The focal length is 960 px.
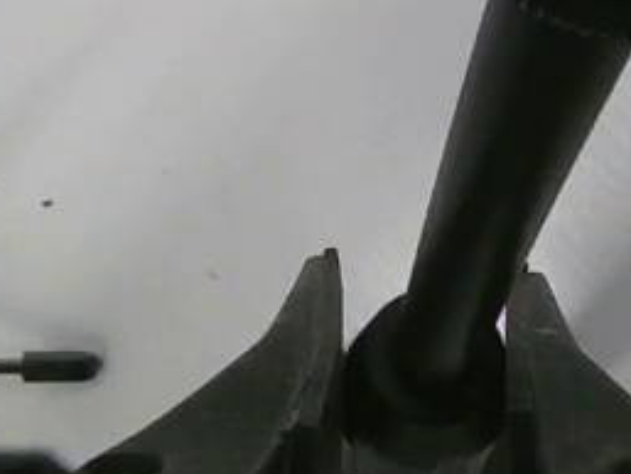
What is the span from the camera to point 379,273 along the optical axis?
0.949ft

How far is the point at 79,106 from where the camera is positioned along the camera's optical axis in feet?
1.068

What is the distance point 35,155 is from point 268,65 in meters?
0.086

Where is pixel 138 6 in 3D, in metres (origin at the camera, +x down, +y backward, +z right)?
(-0.075, -0.318, -0.056)

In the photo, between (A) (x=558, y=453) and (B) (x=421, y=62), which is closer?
(A) (x=558, y=453)

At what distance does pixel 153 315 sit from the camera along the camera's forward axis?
0.316m

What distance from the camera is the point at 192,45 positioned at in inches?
12.25

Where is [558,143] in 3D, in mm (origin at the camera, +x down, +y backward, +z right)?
(-8, -79, 20)

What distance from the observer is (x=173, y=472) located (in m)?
0.076

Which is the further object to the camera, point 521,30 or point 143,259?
point 143,259

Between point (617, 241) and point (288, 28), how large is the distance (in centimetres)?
12.0

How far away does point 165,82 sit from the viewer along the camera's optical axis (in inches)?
12.38

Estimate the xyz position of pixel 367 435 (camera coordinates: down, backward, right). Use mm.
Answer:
(25, -124, 7)

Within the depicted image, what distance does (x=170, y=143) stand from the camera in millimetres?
314

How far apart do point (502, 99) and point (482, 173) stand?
0.010 m

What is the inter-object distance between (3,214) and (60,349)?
0.048 meters

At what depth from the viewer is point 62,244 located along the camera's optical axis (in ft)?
1.075

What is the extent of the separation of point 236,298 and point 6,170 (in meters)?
0.092

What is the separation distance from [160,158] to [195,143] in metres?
0.013

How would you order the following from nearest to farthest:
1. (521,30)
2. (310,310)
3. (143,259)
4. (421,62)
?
(521,30) → (310,310) → (421,62) → (143,259)

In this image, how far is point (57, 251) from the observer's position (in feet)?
1.078

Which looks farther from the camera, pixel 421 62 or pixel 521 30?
pixel 421 62

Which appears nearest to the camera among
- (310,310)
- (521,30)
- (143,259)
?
(521,30)
